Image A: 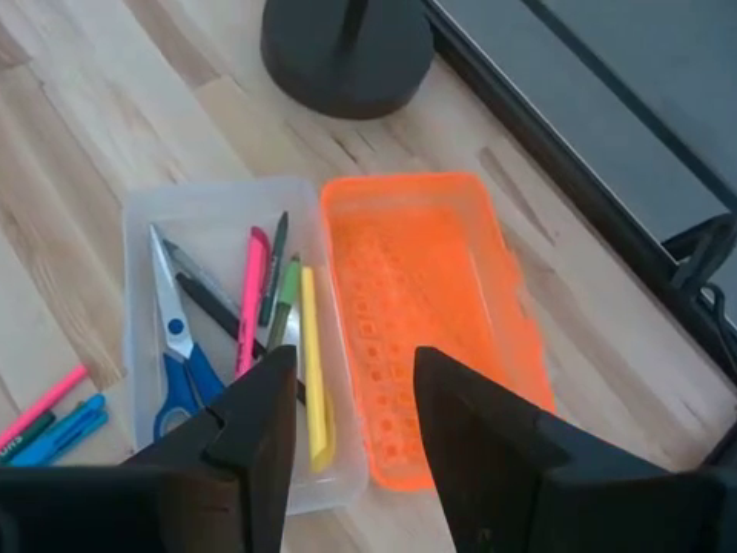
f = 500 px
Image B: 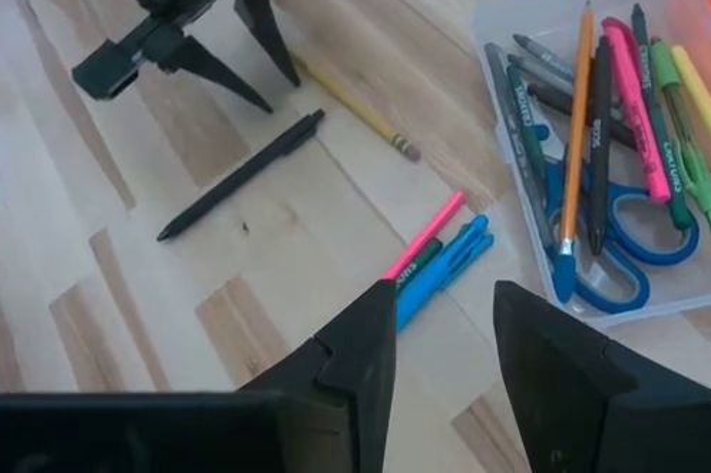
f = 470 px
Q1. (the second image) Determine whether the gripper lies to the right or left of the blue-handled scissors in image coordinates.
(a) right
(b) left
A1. b

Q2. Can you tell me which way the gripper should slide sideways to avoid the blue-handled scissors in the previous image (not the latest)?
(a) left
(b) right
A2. b

